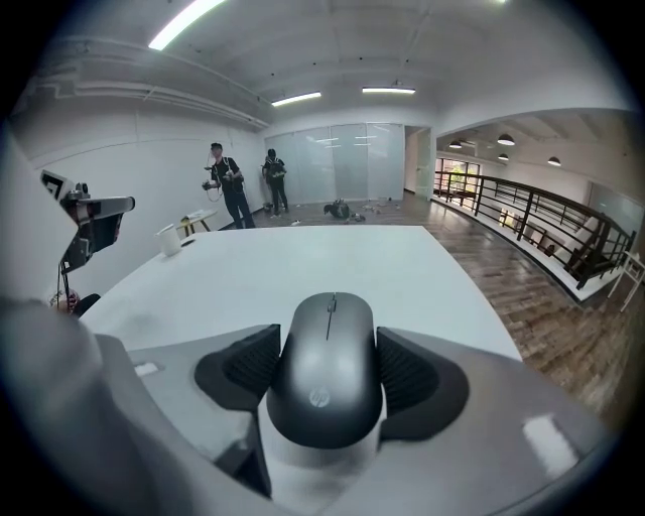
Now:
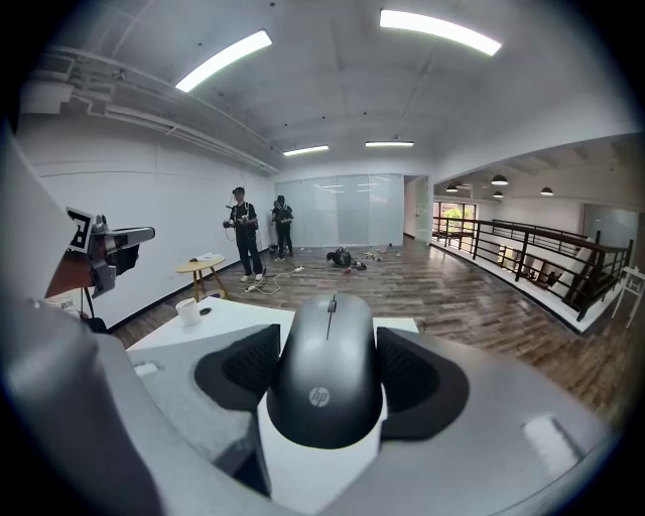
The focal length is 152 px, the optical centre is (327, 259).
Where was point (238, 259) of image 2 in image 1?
[230, 220]
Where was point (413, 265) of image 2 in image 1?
[414, 217]
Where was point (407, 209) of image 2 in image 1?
[408, 163]
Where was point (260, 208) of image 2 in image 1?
[250, 164]
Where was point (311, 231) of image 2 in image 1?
[307, 186]
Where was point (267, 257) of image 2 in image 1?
[262, 216]
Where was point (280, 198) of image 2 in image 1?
[271, 151]
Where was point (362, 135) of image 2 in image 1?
[358, 80]
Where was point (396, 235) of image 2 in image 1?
[396, 189]
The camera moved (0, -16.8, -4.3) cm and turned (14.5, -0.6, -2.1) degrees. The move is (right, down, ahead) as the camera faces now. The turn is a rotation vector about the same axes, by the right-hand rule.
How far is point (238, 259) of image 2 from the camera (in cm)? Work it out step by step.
In image 1: (230, 220)
Lens distortion: too large to triangulate
Estimated depth ≈ 346.4 cm
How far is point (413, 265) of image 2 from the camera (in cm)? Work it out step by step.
In image 1: (414, 217)
Lens distortion: too large to triangulate
Estimated depth ≈ 276.0 cm
